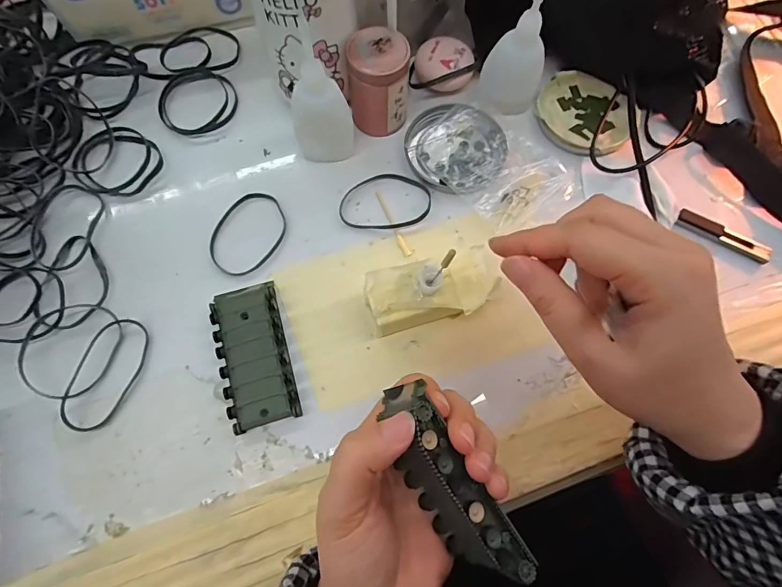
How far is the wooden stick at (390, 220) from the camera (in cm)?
32.6
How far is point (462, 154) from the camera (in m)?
0.335
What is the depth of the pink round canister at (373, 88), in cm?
32.8
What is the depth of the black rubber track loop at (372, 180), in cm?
33.2
